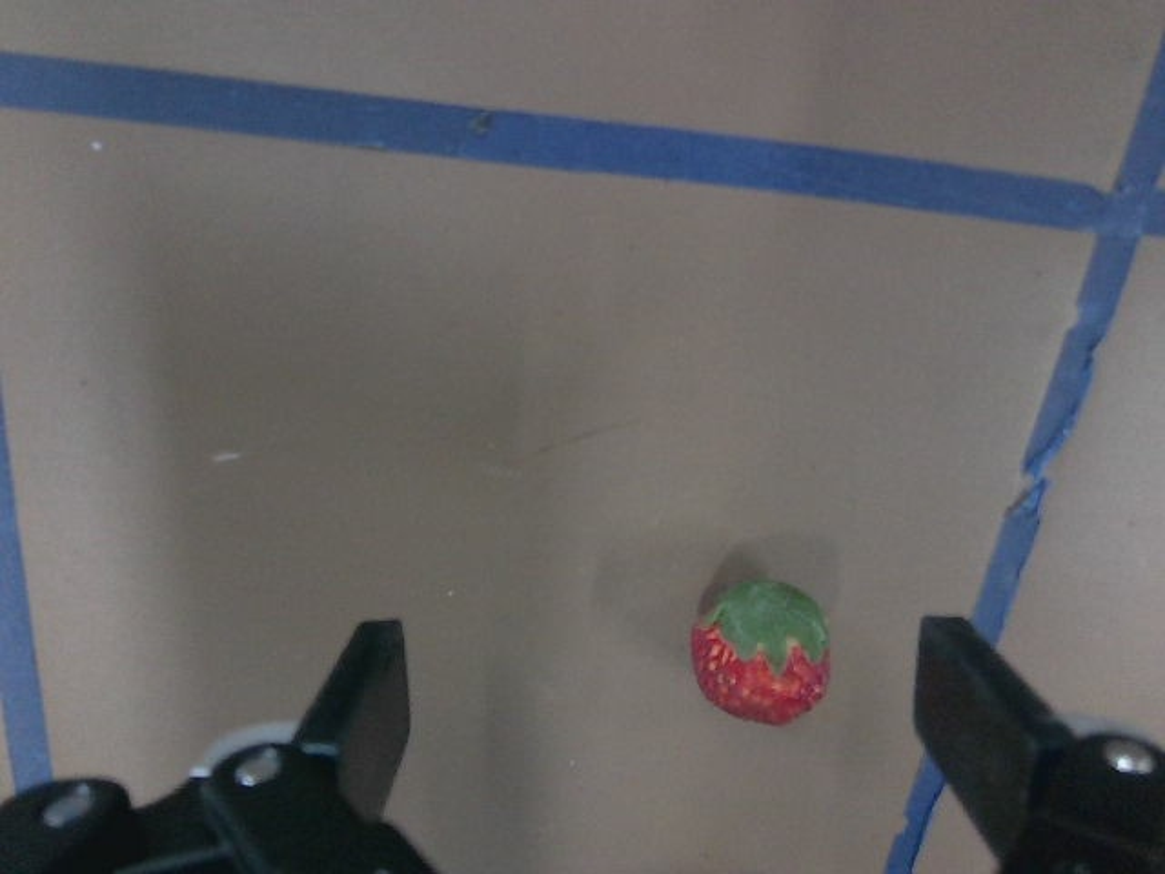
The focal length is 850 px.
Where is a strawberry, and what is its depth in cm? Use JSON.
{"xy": [761, 638], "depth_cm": 18.7}
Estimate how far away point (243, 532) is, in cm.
19.4
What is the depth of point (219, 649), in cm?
20.5
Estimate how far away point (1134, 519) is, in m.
0.212
